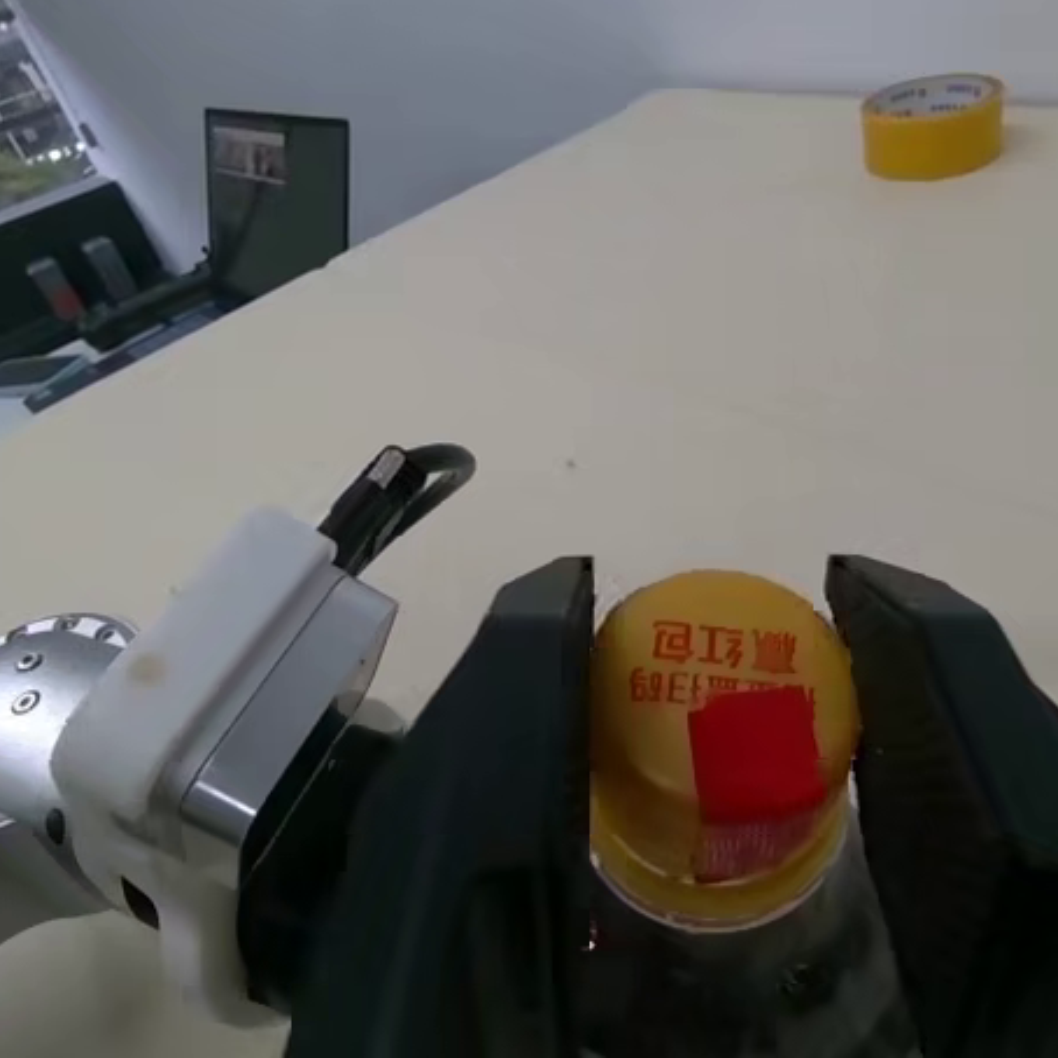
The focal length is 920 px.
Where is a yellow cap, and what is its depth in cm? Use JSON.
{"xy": [723, 690], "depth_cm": 8.3}
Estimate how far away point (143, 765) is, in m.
0.113
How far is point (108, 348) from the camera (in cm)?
96.3
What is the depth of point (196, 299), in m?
0.988
